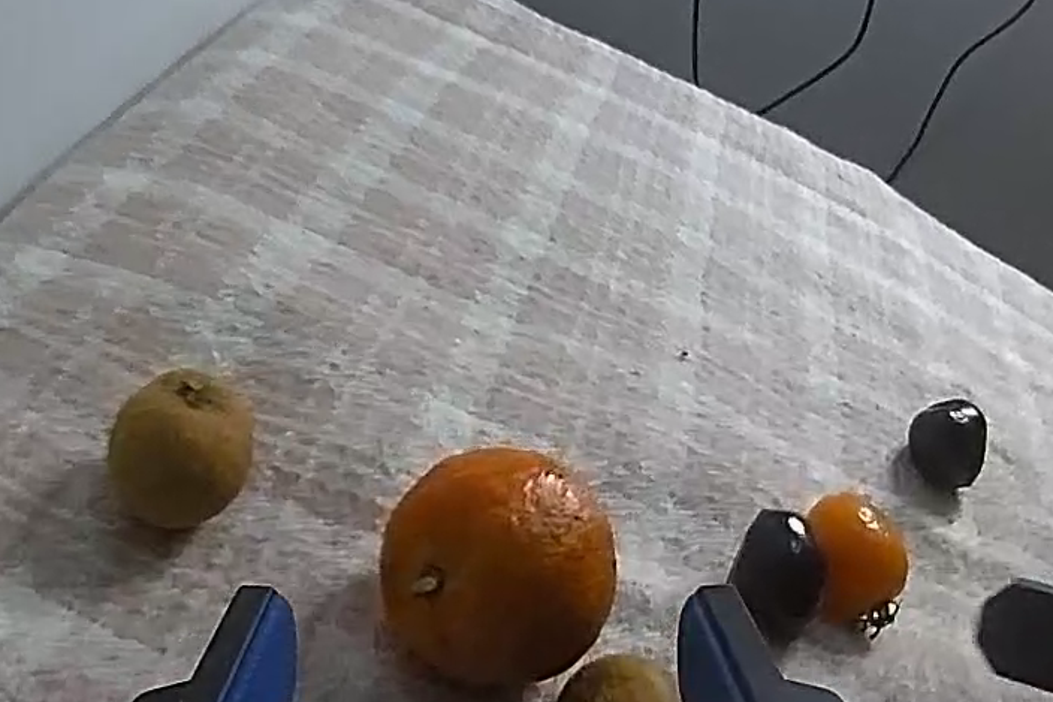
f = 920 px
[INFO] the large orange at (501, 547) width: 3.8 cm
[INFO] the brown fruit at (186, 437) depth (from camera): 14.3 cm
[INFO] distance between the large orange at (501, 547) and the brown fruit at (186, 437): 5.4 cm
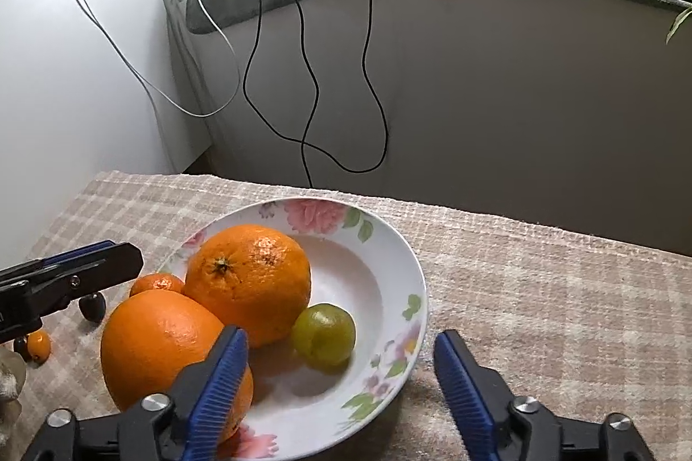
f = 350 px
[INFO] the green fruit width: 3.4 cm
[INFO] the flowered plate depth (from camera): 21.5 cm
[INFO] distance between the flowered plate at (365, 268) and the green fruit at (324, 335): 5.8 cm
